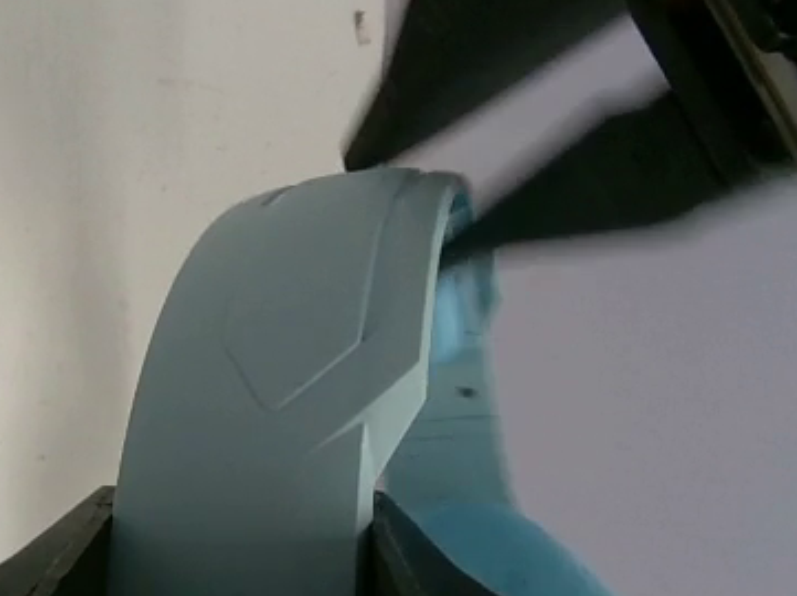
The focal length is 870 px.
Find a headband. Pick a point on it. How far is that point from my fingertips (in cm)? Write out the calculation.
Where the fingertips would meet: at (242, 506), depth ≈ 14.9 cm
Headband: at (268, 442), depth ≈ 12.1 cm
Forward = object depth − fingertip depth = 12.1 − 14.9 = -2.8 cm
Right of the fingertips ≈ 0.5 cm
Down from the fingertips ≈ -1.2 cm
Distance = √(forward² + right² + down²) = √((-2.8)² + 0.5² + (-1.2)²) = 3.1 cm
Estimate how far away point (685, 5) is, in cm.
12.8
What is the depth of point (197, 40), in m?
0.469
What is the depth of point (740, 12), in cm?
12.0
